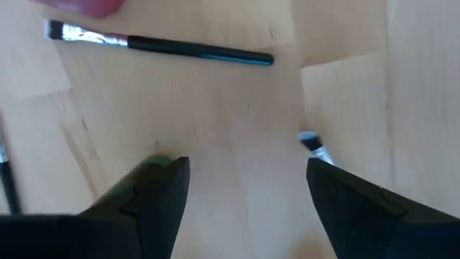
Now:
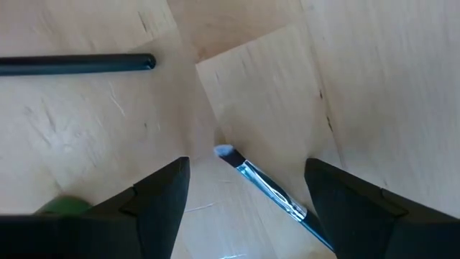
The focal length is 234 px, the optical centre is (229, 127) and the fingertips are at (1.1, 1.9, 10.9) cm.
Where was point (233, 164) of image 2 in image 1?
[310, 148]
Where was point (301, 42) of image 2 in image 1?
[381, 66]
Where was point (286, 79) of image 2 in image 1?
[364, 90]
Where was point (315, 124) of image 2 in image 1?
[378, 127]
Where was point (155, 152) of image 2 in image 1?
[248, 129]
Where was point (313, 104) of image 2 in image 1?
[379, 112]
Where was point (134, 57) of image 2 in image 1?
[259, 55]
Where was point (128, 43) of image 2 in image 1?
[255, 44]
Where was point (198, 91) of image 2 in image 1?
[297, 88]
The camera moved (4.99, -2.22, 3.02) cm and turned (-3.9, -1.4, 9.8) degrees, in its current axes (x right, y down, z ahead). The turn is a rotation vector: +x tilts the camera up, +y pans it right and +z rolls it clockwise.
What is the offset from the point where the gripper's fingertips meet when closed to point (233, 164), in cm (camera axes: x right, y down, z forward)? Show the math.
Same point in image 1: (310, 148)
Lens distortion: small
Corrected for the turn = (310, 148) rotated by (3.9, 1.4, -9.8) degrees = (317, 118)
Disparity in x = 317 − 233 = 84 px
Pixels from centre = 317 − 229 = 88 px
Depth = (focal length × move right − pixels from centre × move ahead) ÷ disparity = (234 × 4.99 − 88 × 3.02) ÷ 84 = (1167.66 − 265.76) ÷ 84 = 901.9 ÷ 84 = 10.7 cm
Right of the camera = (x − centre x) × depth ÷ focal length = (233 − 229) × 10.7 ÷ 234 = 0.2 cm
Down from the camera = (y − centre y) × depth ÷ focal length = (164 − 127) × 10.7 ÷ 234 = 1.7 cm
Offset = (right, down, depth) − fingertips = (0.2, 1.7, 10.7) − (1.1, 1.9, 10.9) = (-0.9, -0.2, -0.2) cm
Would closing now pinch that exact spot? yes
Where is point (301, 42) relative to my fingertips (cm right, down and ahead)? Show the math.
Same point in image 1: (381, 66)
Lens distortion: small
Corrected for the turn = (381, 66) rotated by (3.9, 1.4, -9.8) degrees = (379, 21)
Disparity in x = 379 − 301 = 78 px
Pixels from centre = 379 − 229 = 150 px
Depth = (focal length × move right − pixels from centre × move ahead) ÷ disparity = (234 × 4.99 − 150 × 3.02) ÷ 78 = (1167.66 − 453) ÷ 78 = 714.66 ÷ 78 = 9.2 cm
Right of the camera = (x − centre x) × depth ÷ focal length = (301 − 229) × 9.2 ÷ 234 = 2.8 cm
Down from the camera = (y − centre y) × depth ÷ focal length = (42 − 127) × 9.2 ÷ 234 = -3.3 cm
Offset = (right, down, depth) − fingertips = (2.8, -3.3, 9.2) − (1.1, 1.9, 10.9) = (1.7, -5.2, -1.7) cm
Would closing now pinch that exact spot? no
